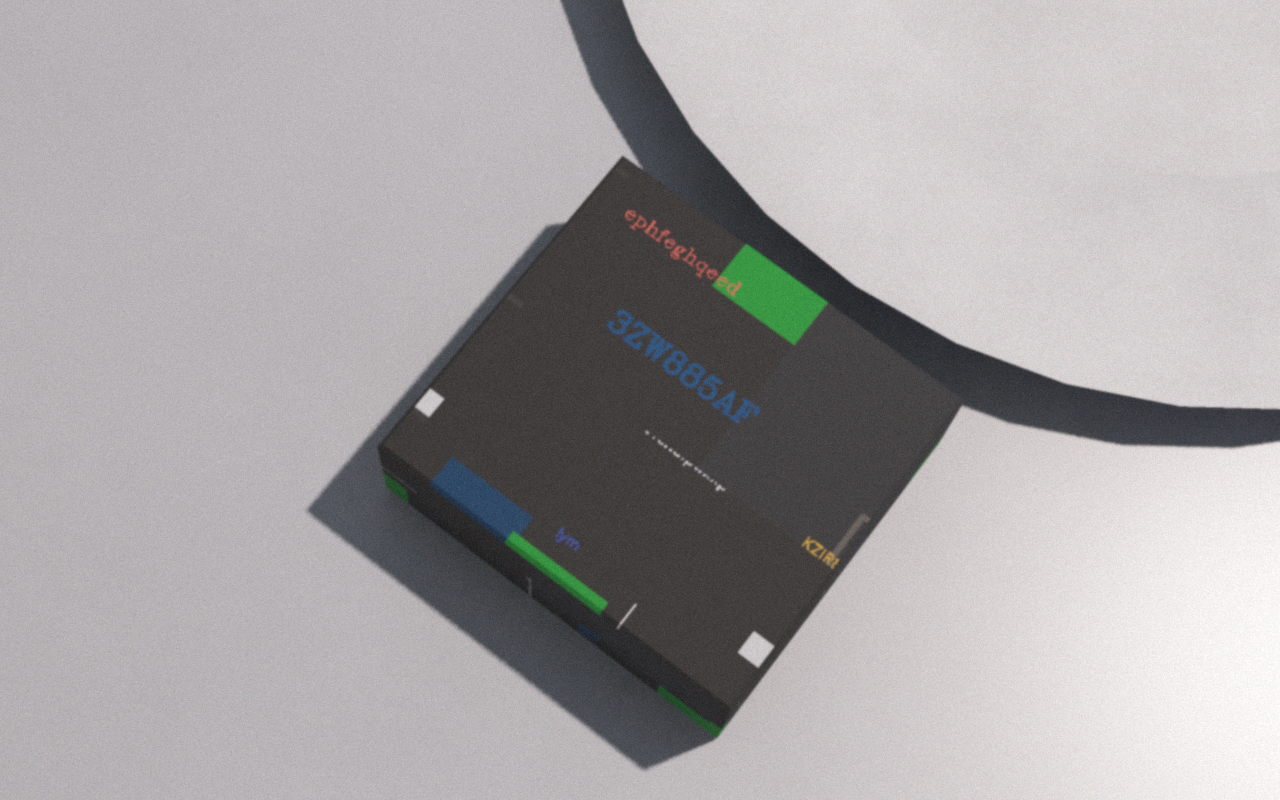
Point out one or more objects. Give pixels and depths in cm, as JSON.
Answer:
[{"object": "box", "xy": [667, 443], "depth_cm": 39.2}]

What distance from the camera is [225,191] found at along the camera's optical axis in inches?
17.04

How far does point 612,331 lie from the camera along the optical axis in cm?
39.8

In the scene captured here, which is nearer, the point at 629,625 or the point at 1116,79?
the point at 629,625

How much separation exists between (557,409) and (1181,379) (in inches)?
4.59

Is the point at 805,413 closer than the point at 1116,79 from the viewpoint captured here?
Yes

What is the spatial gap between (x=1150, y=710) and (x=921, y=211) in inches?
4.03

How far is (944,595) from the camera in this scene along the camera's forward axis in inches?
16.33

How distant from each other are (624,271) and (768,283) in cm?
2.6

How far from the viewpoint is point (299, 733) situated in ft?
1.316

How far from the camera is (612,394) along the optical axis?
395mm

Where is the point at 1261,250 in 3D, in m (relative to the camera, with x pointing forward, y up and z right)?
(0.429, 0.029, 0.119)

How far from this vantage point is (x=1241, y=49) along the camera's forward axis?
17.66 inches

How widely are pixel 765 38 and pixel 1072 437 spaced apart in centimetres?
9.7

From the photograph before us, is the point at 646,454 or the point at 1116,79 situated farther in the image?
the point at 1116,79

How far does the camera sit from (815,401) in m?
0.396

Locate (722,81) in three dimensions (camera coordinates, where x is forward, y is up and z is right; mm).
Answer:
(429, 61, 16)

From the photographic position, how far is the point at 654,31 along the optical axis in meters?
0.429
